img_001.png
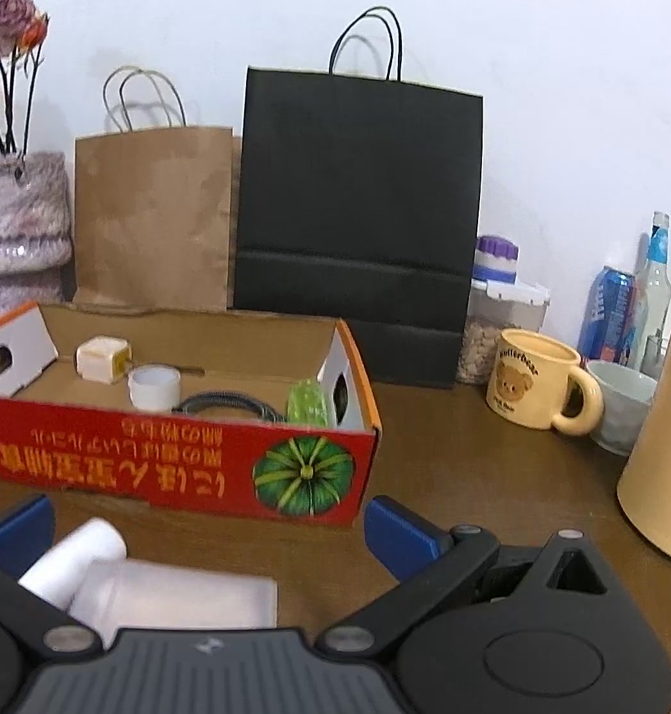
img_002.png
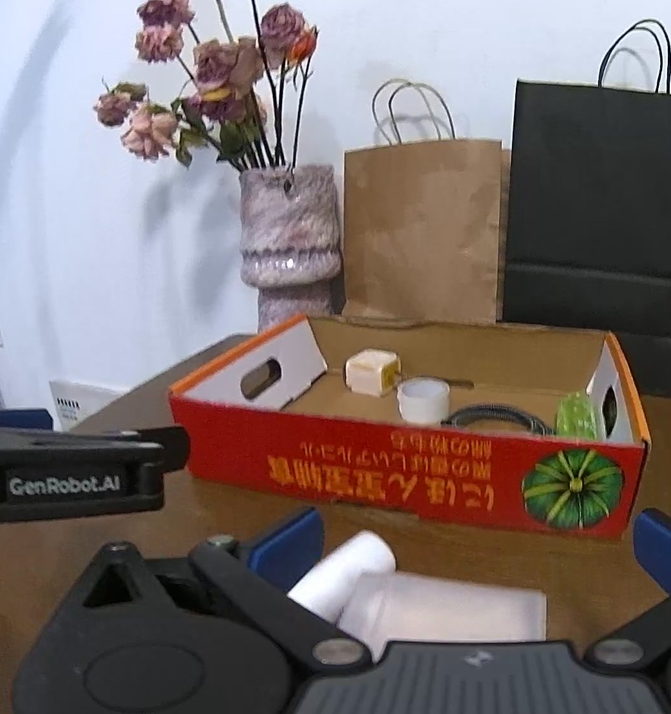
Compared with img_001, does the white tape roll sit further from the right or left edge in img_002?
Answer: left
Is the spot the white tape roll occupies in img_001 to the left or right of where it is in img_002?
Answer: left
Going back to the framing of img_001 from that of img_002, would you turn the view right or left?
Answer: right
